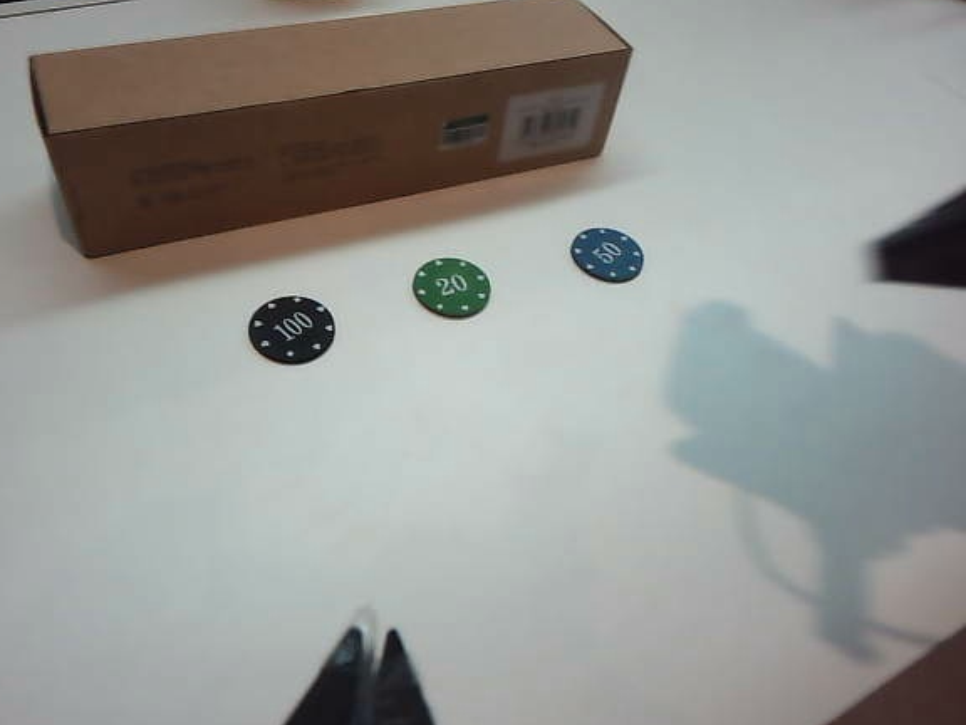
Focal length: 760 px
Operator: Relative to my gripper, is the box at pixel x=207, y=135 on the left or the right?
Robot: left
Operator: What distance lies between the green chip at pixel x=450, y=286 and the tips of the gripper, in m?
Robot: Close to 0.287 m.
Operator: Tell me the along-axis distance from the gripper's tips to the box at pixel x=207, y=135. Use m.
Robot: Close to 0.278 m.
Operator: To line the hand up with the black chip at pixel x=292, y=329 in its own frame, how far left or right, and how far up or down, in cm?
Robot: In the gripper's frame, pointing the fingers straight at the black chip at pixel x=292, y=329 calls for a shift of 6.2 cm to the left and 7.7 cm down.
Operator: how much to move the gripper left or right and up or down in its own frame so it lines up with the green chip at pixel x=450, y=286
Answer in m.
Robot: Shift 0.010 m to the right and 0.071 m down.
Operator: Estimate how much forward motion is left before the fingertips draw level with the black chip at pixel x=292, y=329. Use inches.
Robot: The black chip at pixel x=292, y=329: 9.5 in.
